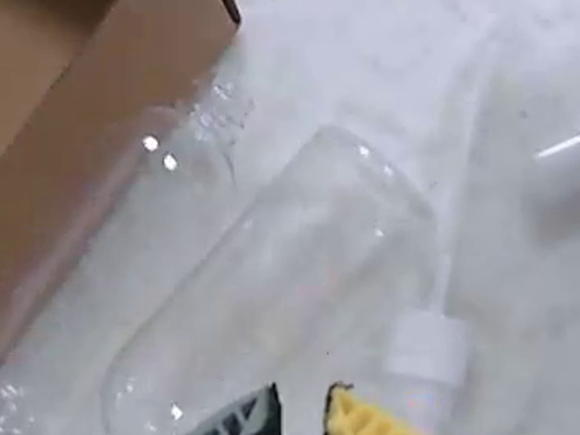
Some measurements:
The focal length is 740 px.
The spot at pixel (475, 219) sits 20 centimetres from the camera.
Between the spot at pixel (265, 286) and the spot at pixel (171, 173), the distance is 5 centimetres.
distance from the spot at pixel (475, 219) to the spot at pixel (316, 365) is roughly 6 centimetres
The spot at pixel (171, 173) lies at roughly 23 centimetres from the camera.
